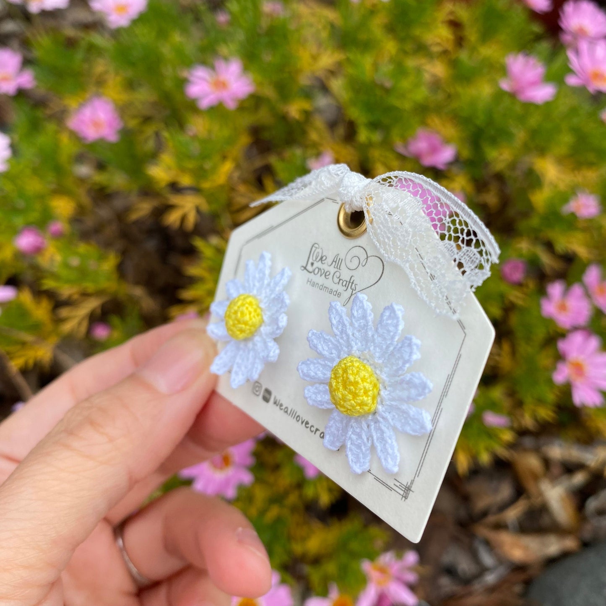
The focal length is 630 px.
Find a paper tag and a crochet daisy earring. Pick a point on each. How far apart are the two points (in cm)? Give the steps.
Paper tag: at (310, 308), depth ≈ 14.4 cm
Crochet daisy earring: at (366, 383), depth ≈ 12.6 cm
Difference in the image plane ≈ 1.9 cm
Depth difference = 14.4 - 12.6 = 1.8 cm
Distance = √(difference in the image plane² + depth difference²) = √(1.9² + 1.8²) = 2.6 cm
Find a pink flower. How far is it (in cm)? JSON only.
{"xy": [223, 471], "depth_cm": 24.6}
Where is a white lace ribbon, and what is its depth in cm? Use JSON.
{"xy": [411, 230], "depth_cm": 12.4}
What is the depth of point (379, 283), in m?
0.13
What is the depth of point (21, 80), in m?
0.29
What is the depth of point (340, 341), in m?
0.13
